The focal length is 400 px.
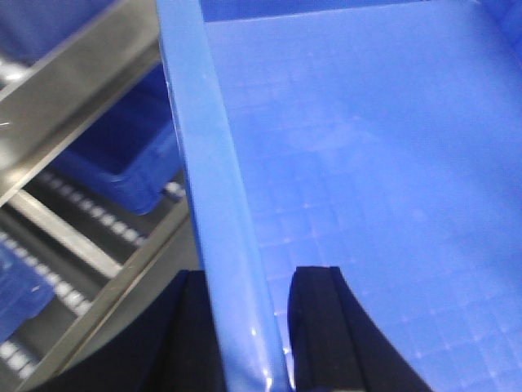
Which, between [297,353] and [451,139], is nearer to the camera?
[297,353]

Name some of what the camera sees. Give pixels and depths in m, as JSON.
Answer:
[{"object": "bin", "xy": [384, 156], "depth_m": 0.314}]

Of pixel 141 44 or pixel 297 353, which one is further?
pixel 141 44

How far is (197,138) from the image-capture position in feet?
0.399

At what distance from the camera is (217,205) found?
115mm

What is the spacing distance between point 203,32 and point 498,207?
0.821 ft

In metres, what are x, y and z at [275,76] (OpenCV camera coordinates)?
(0.020, -0.081, 0.323)

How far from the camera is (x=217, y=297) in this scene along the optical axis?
10.1cm

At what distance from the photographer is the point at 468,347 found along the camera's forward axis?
0.255m

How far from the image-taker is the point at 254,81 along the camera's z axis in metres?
0.318

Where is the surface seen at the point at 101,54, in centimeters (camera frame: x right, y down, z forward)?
(-16.1, -13.3, 44.1)

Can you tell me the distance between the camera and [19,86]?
37.5 cm

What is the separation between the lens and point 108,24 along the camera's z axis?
1.407 ft

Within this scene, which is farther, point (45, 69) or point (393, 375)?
point (45, 69)

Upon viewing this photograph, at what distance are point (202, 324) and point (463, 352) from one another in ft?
0.750

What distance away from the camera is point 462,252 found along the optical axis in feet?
0.930

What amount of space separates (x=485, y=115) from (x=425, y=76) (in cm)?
5.8

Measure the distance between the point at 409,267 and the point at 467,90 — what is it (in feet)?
0.570
